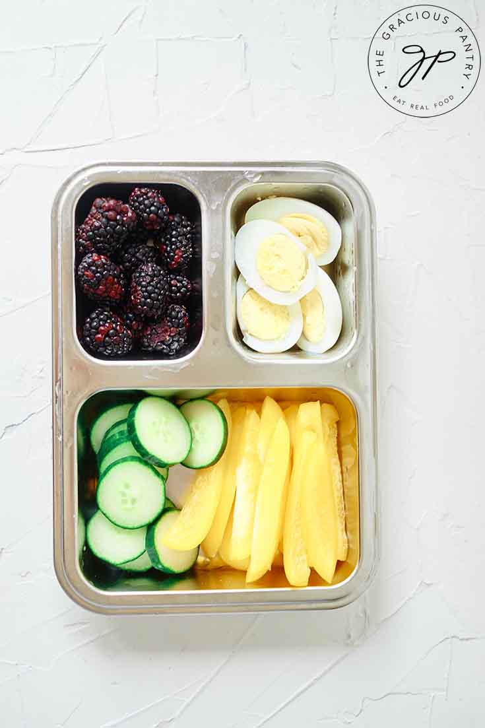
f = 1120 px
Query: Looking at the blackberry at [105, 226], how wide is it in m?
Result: 0.021m
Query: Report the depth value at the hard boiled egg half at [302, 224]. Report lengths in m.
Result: 0.551m
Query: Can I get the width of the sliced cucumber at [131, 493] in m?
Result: 0.034m
